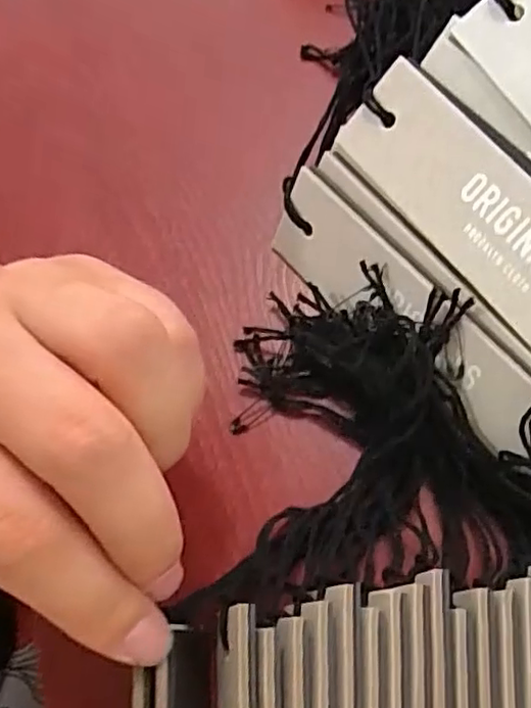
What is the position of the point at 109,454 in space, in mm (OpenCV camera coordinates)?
(-27, 19, 124)

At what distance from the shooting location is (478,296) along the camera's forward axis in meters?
0.18

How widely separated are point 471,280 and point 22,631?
28.1 centimetres

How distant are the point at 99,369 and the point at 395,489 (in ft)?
0.30

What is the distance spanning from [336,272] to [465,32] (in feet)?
0.26

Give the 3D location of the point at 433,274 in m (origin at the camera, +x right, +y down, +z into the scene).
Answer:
(0.050, -0.023, 0.185)

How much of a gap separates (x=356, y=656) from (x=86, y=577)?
0.219ft

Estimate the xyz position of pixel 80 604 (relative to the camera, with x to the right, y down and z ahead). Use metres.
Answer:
(-0.035, 0.050, 0.132)

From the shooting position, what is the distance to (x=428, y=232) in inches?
7.41

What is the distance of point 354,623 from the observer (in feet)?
0.49

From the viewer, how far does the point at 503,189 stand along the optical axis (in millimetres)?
175

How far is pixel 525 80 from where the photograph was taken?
0.17 m

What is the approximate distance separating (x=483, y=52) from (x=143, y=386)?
0.14 m

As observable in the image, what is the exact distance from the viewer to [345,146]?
0.677ft

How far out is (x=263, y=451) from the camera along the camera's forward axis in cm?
20.1

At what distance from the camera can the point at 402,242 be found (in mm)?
193

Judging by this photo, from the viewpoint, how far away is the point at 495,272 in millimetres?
175

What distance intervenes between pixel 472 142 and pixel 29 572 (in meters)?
0.15
